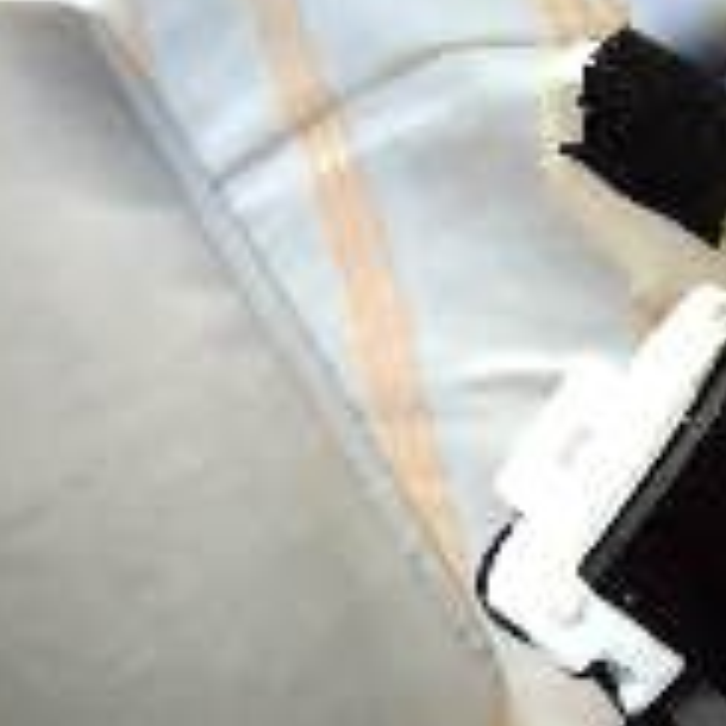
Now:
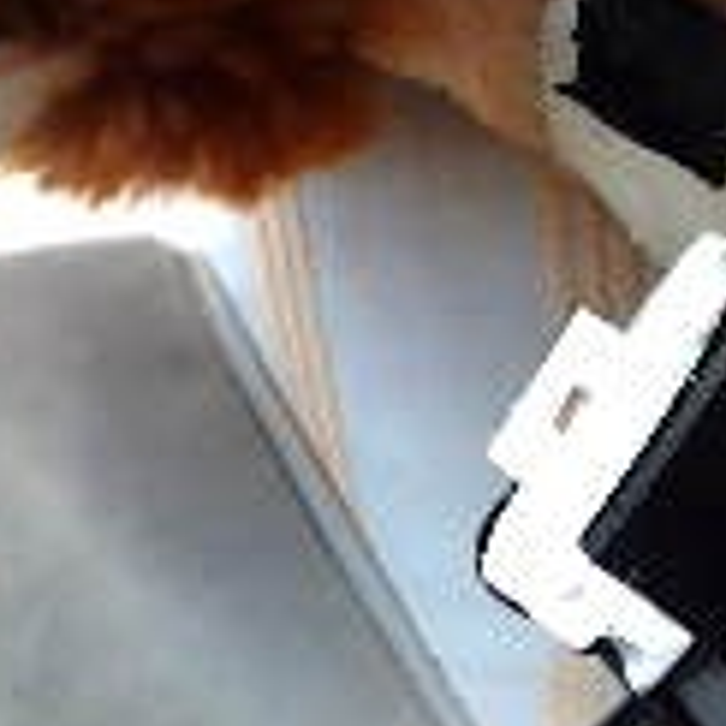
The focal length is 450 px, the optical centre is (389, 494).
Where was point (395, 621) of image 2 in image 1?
[177, 152]
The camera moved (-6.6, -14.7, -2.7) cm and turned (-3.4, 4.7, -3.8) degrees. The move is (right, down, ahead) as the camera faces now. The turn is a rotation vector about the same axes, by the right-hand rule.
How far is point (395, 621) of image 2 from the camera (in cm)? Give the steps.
In image 1: (177, 152)
Lens distortion: too large to triangulate
Depth by eye ≈ 12.0 cm
